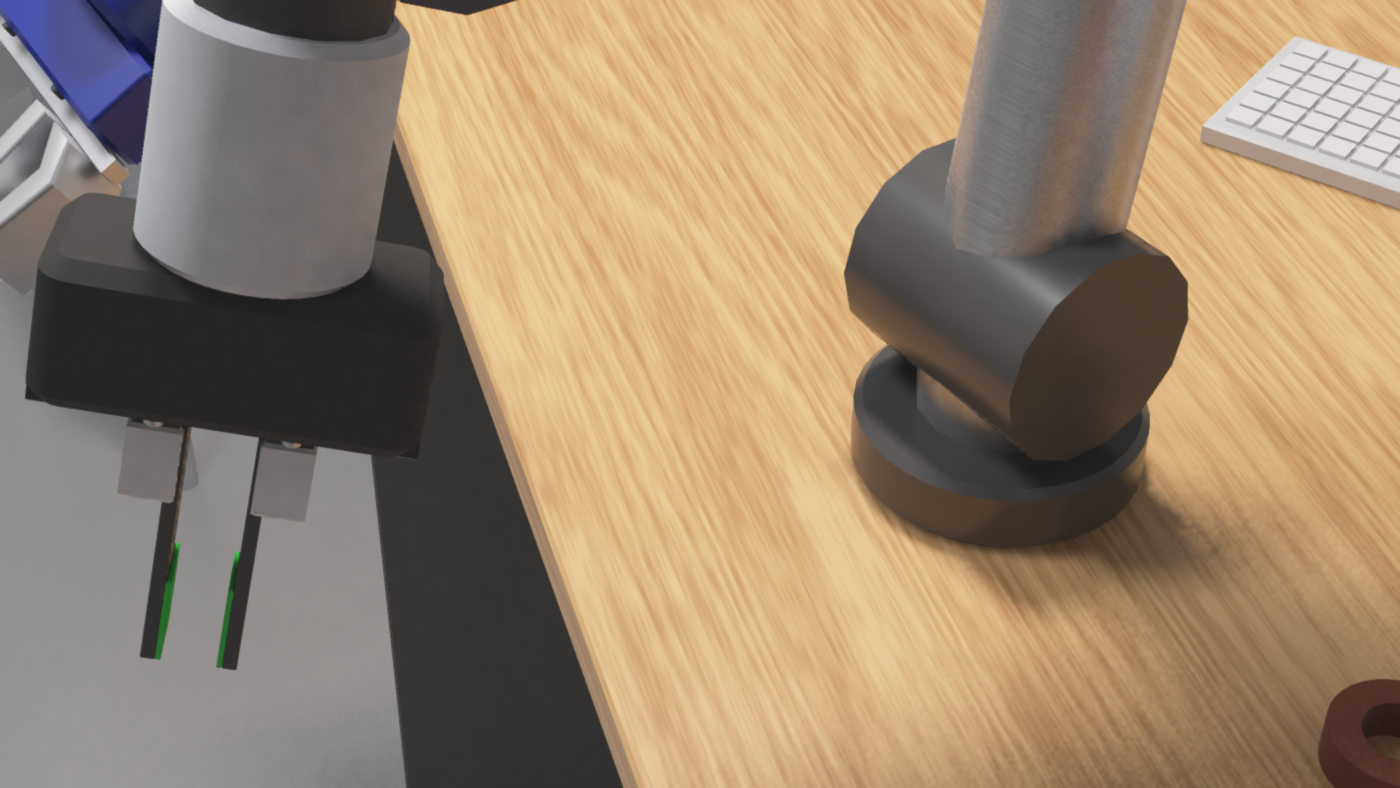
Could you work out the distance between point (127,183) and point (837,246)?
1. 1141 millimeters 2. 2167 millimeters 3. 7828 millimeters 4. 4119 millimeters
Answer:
1
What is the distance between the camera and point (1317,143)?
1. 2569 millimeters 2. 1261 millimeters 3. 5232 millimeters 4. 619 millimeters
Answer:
2
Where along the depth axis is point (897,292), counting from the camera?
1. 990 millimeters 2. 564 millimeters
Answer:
1
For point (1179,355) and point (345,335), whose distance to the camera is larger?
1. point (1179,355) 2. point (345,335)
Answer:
1
